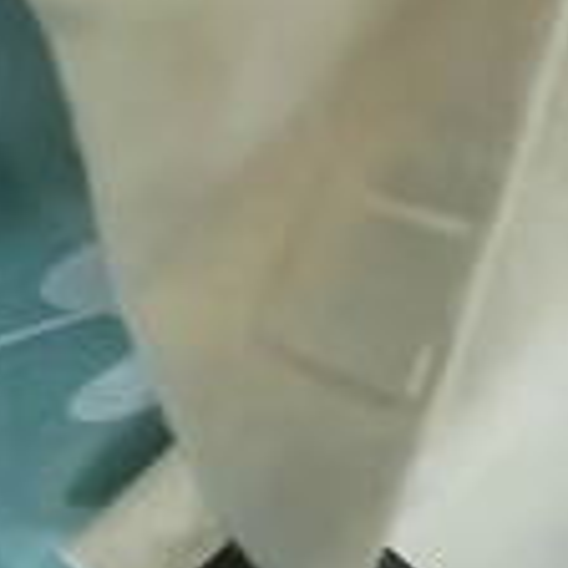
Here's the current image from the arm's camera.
1. What distance is point [78, 276] from the camera at (centimeters)? Digits only.
15.0
2. Can you tell how far point [7, 48] is from the camera (centimeters)? Digits only.
12.6
3. Is the camera closer to point [88, 276] than to point [32, 2]? Yes or no?
no
4. What's the camera's distance to point [53, 458] (centimeters)? Digits only.
16.9
5. Can you estimate how far point [63, 240] is from point [53, 458] (centimeters)? Digits only.
3.8
6. Measure the straight-line distance from point [43, 43] to point [7, 48]. Report lengths in centimeters. Digits only.
0.4
7. How far into the scene is point [43, 43], counting from the camera (centimeters)? Digits only.
12.7
